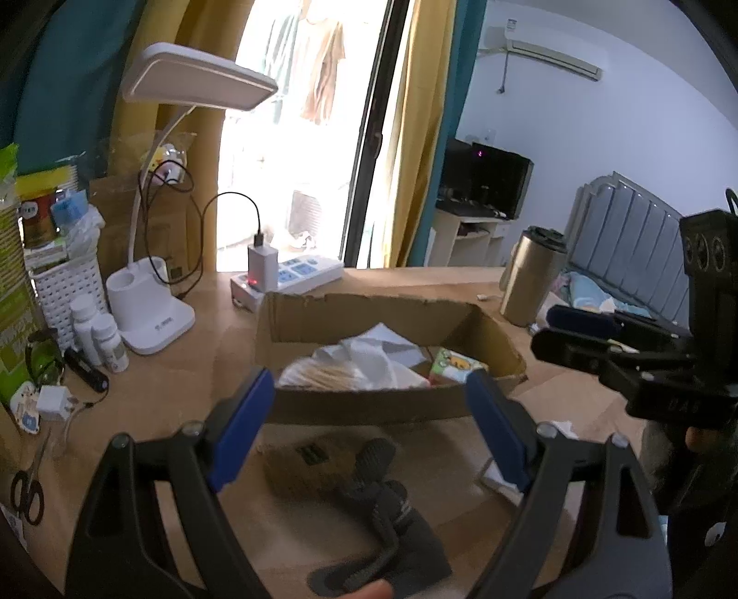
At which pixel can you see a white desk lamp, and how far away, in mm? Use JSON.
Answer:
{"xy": [152, 318], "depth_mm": 278}

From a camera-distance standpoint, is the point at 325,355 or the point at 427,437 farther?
the point at 325,355

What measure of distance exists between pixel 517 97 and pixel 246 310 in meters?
2.30

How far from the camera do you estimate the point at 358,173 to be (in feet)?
3.89

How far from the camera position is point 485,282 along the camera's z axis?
0.58 metres

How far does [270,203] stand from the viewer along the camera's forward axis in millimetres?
1614

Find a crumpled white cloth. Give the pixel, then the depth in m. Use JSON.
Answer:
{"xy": [369, 355], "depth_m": 0.268}

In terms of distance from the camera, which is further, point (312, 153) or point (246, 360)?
point (312, 153)

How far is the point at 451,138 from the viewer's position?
144.3cm

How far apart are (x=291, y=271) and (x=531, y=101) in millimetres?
2214

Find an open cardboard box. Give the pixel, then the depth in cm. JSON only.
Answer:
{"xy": [378, 307], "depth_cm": 31.7}

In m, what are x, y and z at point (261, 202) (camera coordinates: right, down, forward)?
(-0.634, -0.577, 1.556)

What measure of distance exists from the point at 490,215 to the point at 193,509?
5.580 ft

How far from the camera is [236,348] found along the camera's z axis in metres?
0.30

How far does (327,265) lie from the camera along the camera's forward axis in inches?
18.48

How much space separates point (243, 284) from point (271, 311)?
0.11 meters

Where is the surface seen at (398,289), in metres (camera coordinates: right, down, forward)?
(0.055, -0.016, 0.494)

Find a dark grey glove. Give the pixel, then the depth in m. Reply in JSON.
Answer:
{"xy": [383, 507], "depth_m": 0.154}

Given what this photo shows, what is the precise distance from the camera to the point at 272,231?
178.2 centimetres

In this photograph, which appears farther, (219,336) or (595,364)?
(219,336)

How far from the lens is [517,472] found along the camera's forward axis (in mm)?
61
